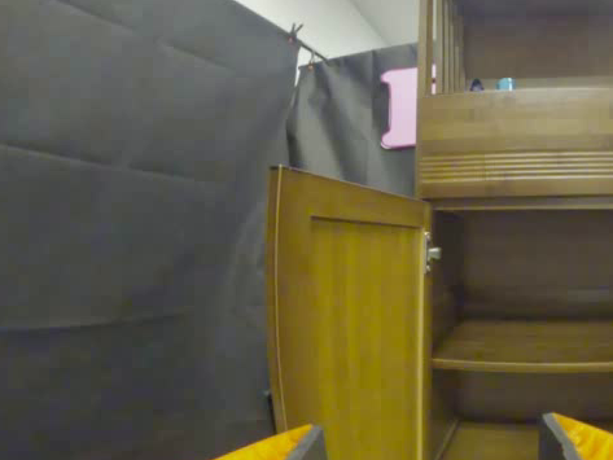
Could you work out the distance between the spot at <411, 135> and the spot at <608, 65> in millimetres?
738 mm

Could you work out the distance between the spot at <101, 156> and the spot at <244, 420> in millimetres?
909 mm

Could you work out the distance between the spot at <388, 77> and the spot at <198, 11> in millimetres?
731 mm

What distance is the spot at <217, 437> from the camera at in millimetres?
1050 mm

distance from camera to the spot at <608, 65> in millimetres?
629 mm

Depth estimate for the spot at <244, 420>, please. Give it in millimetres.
1131 mm

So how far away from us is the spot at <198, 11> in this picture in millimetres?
1161 mm

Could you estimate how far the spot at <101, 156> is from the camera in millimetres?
921 mm

